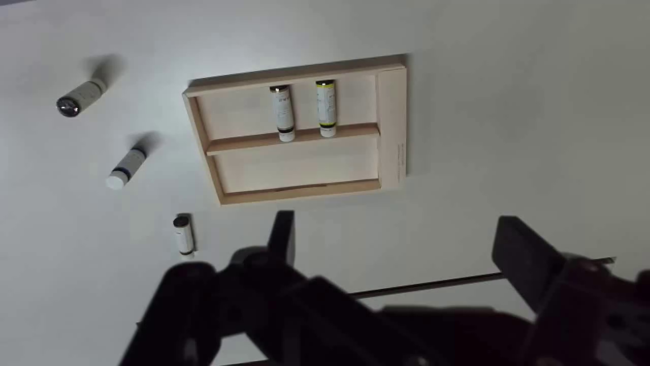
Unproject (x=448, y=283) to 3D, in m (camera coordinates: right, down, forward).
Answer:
(0.233, 0.190, 0.719)

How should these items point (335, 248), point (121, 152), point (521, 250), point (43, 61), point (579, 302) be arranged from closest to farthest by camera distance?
point (579, 302) < point (521, 250) < point (43, 61) < point (121, 152) < point (335, 248)

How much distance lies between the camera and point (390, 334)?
0.250 ft

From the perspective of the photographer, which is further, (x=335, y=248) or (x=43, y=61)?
(x=335, y=248)

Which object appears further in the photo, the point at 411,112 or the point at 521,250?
the point at 411,112

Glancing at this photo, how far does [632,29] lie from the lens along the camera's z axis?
492mm

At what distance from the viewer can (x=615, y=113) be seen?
55.3 centimetres

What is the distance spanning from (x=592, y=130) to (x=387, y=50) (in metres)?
0.346

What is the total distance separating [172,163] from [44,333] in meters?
0.486

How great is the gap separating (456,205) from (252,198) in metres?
0.336

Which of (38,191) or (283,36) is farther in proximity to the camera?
(38,191)

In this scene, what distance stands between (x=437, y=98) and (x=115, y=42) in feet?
1.394

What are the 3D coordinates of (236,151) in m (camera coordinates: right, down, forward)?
(-0.129, -0.048, 0.528)

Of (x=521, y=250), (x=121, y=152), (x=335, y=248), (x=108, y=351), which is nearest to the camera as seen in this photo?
(x=521, y=250)

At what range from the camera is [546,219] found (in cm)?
65.2

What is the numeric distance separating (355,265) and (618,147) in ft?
1.523

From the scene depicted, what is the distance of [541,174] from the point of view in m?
0.602

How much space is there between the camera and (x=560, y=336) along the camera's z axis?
78 millimetres

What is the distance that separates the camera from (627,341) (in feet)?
0.375

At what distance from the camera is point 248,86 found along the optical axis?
1.569 feet

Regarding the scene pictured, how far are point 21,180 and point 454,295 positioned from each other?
2.497ft

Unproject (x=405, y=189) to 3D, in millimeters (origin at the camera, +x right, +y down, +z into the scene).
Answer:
(127, 8, 602)

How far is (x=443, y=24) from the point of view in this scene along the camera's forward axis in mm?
473
